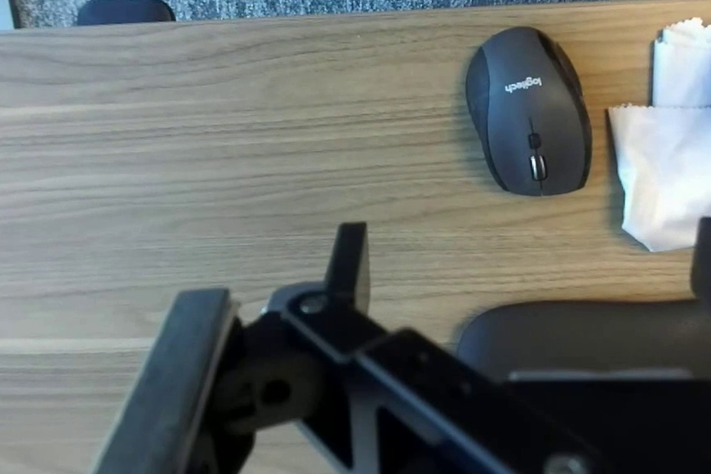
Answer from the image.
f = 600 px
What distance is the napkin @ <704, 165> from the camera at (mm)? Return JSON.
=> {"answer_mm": 368}
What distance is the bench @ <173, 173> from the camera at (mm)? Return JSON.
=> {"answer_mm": 411}
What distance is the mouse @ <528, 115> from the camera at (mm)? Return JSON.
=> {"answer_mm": 343}
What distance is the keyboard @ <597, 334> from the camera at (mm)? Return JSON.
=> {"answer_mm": 392}
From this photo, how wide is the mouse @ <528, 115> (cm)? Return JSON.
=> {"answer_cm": 6.3}
